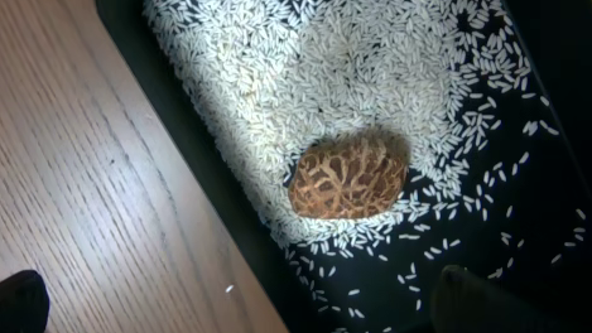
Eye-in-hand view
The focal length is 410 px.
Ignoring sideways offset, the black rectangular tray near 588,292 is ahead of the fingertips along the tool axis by 95 mm.
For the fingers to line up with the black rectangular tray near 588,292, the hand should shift 192 mm right.
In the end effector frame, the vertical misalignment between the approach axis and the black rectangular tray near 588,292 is 98 mm down.
